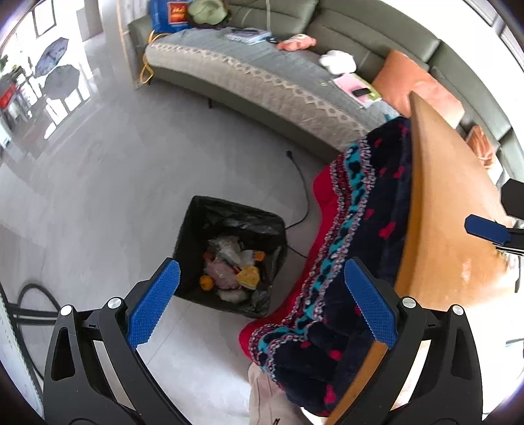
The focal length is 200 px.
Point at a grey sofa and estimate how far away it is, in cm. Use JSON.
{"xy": [278, 85], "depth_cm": 69.7}
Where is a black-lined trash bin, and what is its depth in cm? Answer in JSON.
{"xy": [196, 226], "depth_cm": 70.5}
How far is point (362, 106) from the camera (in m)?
0.72
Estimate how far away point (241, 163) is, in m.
1.02
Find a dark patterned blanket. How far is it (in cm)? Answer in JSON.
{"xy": [360, 235], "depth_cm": 42.9}
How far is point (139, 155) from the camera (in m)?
0.95
